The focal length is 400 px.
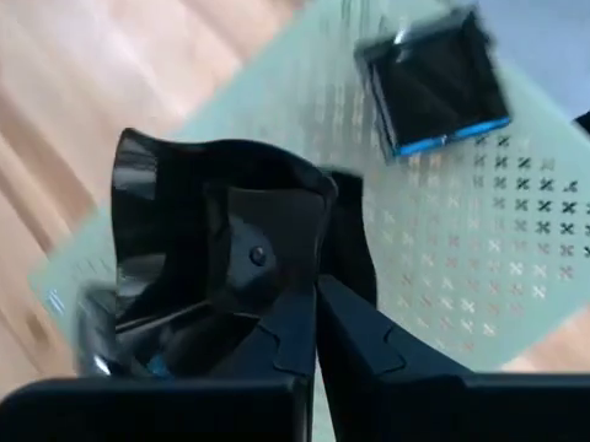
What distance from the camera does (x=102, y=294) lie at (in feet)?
0.763

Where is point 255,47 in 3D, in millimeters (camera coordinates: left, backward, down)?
(41, -407, -179)

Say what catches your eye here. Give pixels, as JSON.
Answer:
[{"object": "wavy plate", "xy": [187, 233]}]

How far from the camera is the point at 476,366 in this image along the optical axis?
8.51 inches

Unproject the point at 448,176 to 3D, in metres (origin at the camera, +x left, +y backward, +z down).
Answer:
(-0.085, -0.224, -0.025)

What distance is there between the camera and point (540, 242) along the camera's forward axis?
21.3 centimetres

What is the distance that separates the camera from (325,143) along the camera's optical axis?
0.769ft

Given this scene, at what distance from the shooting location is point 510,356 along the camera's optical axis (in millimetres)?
213

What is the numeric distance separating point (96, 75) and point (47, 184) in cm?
13.8

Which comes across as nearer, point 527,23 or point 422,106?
point 422,106

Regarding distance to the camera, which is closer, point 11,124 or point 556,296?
point 556,296

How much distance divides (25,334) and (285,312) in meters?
0.488

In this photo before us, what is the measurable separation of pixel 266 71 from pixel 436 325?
0.588 feet

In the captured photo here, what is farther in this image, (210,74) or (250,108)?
(210,74)

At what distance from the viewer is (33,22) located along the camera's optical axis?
0.461 meters

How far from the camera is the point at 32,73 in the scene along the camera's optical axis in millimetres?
458

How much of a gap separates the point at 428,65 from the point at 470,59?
0.79 inches

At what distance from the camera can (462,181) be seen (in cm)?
22.2
